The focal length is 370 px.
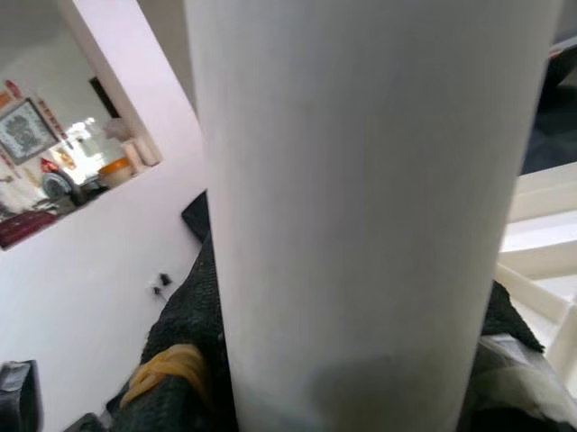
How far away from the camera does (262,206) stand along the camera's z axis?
0.156 feet

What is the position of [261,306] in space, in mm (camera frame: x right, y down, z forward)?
(-4, 14, 53)

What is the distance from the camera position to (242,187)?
4.9cm

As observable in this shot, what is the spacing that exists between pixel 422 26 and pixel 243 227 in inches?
1.26

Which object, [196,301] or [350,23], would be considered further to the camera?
[196,301]

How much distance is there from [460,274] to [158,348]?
0.048 meters

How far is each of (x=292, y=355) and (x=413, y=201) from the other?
0.028 metres

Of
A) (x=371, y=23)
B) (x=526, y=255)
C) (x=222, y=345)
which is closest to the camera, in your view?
(x=371, y=23)

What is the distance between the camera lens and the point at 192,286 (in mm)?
67

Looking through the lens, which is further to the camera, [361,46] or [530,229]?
[530,229]

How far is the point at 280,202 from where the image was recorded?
1.82 inches

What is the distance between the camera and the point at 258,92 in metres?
0.043

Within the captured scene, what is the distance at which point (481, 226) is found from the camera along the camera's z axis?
1.94 inches

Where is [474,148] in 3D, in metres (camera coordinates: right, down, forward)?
(0.022, -0.008, 0.044)

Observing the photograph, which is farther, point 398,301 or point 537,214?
point 537,214

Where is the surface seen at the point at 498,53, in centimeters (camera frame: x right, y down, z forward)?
(2.3, -1.7, 4.0)

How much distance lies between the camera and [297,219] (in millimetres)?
46

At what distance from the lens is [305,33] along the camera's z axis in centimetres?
3.8

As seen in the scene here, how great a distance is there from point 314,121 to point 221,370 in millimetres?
43

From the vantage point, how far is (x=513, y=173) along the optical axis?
50mm

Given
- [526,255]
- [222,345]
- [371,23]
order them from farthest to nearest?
[526,255], [222,345], [371,23]
